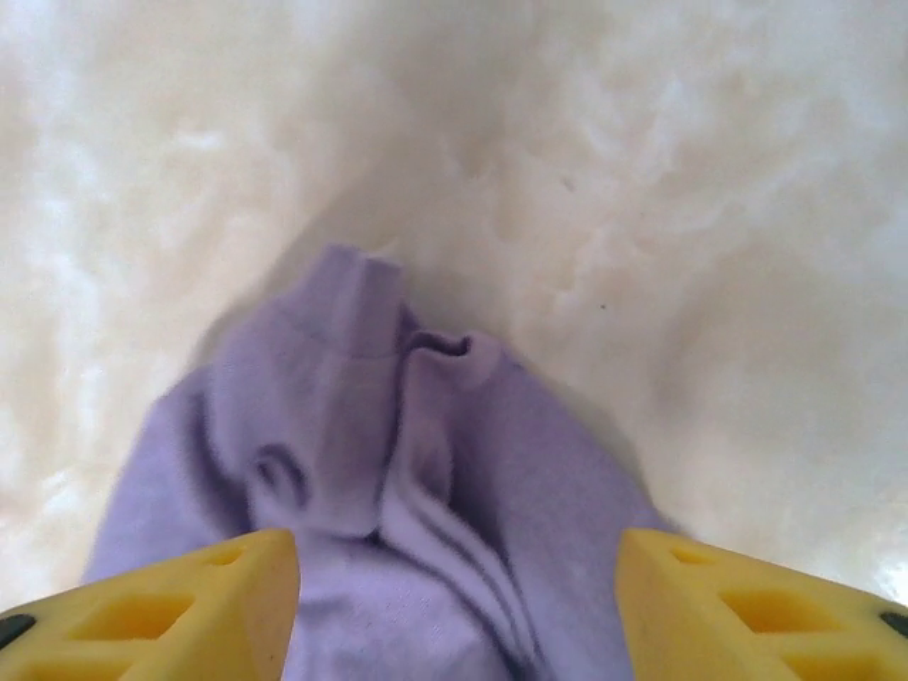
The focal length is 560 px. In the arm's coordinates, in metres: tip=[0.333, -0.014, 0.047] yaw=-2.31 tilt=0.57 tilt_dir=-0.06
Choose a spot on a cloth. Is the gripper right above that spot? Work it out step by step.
Cloth: pixel (456, 511)
Going straight down, the gripper lands at: (508, 506)
Offset right in the picture ~ -0.012 m
Offset up in the picture ~ -0.003 m
Picture right, in the arm's axes = (cos(yaw), sin(yaw)) = (cos(-2.31), sin(-2.31)) = (-0.674, -0.739)
Picture up, in the arm's axes = (-sin(yaw), cos(yaw)) = (0.739, -0.674)
Move = offset right * picture right + offset up * picture up = -0.012 * (-0.674, -0.739) + (-0.003) * (0.739, -0.674) = (0.006, 0.011) m
Target = tip + move = (0.333, -0.014) + (0.006, 0.011) = (0.339, -0.003) m
Distance to move = sqrt(0.006**2 + 0.011**2) = 0.013 m
Lined up (within 0.02 m)? 0.013 < 0.02, so yes
